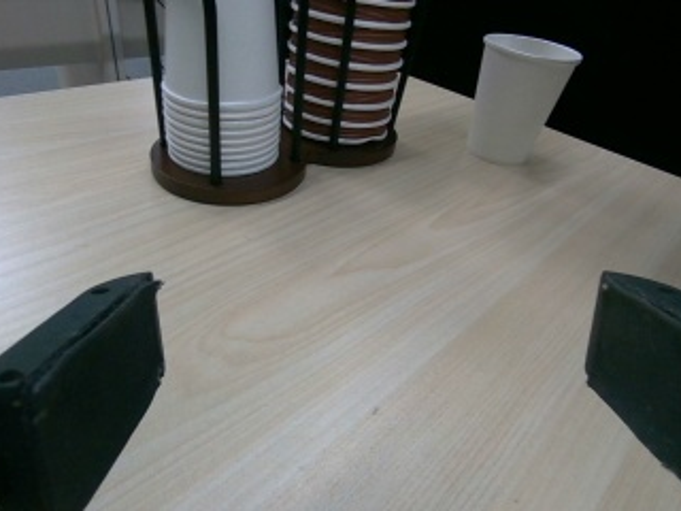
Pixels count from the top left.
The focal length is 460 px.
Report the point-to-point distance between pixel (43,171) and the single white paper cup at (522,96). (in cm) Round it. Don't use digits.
Thirty-four centimetres
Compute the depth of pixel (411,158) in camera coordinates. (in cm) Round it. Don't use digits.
Thirty-eight centimetres
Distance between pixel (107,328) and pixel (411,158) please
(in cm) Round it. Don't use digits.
Thirty-four centimetres
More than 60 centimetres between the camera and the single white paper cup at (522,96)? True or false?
False
